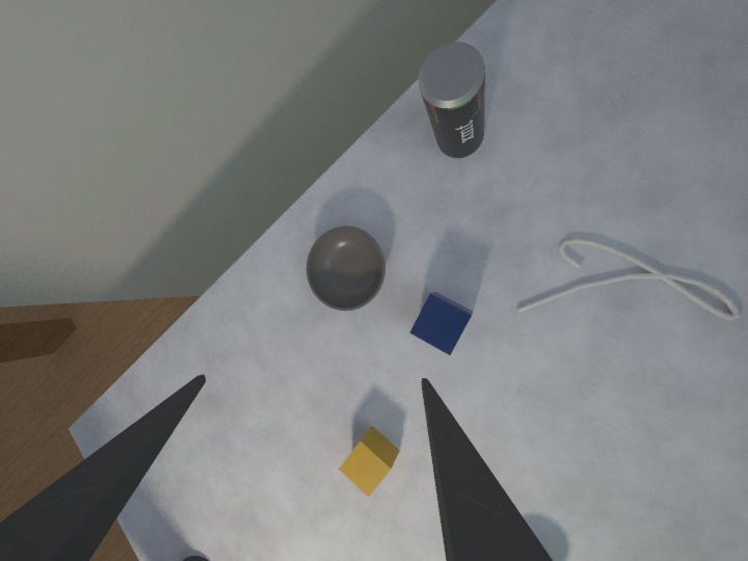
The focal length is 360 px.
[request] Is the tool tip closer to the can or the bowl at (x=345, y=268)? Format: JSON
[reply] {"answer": "can"}
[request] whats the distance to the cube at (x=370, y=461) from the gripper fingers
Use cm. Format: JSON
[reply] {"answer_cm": 28.4}
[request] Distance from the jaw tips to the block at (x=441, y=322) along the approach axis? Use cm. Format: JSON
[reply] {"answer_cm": 19.6}
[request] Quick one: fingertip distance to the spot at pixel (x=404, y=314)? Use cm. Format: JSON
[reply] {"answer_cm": 27.7}
